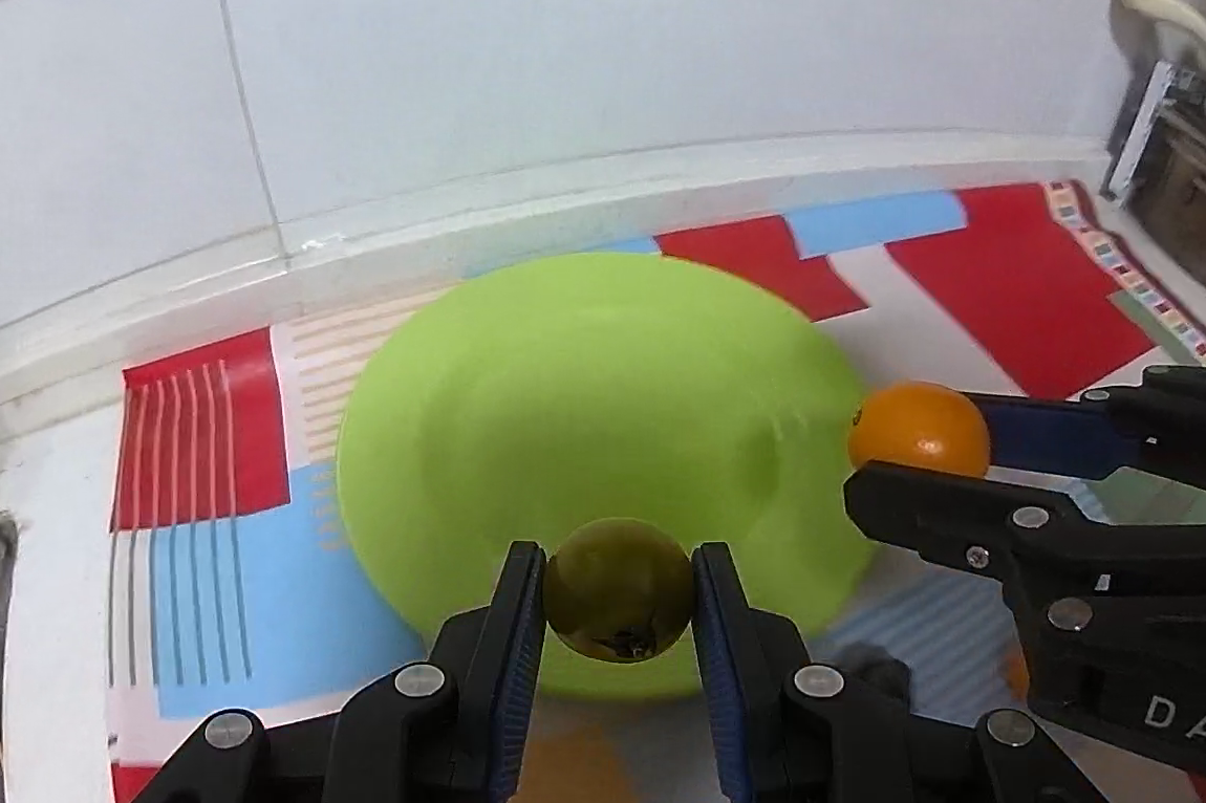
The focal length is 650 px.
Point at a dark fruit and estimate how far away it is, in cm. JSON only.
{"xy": [616, 586], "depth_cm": 10.6}
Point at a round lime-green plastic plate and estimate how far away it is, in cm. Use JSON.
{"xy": [552, 397], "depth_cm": 27.2}
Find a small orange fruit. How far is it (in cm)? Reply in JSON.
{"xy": [925, 426], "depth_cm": 13.0}
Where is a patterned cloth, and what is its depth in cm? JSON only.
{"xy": [237, 591], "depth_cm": 20.5}
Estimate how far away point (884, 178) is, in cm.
37.8
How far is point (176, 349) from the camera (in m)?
0.265
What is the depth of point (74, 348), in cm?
23.8
